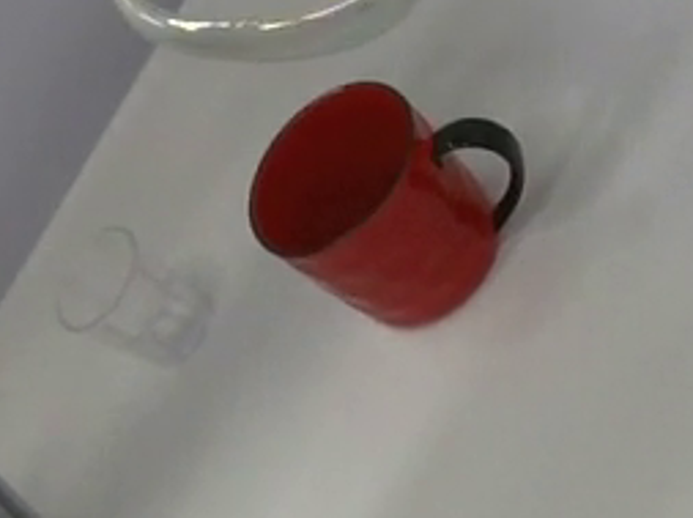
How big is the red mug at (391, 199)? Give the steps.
Physical span ~ 11.6 cm
Opposite edges: (275, 141), (498, 252)
Span in pixels = sqrt((498 - 275)**2 + (252 - 141)**2) = 249 px
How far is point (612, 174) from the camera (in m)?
0.475
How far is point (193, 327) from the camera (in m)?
0.624
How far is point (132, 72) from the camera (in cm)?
86.2
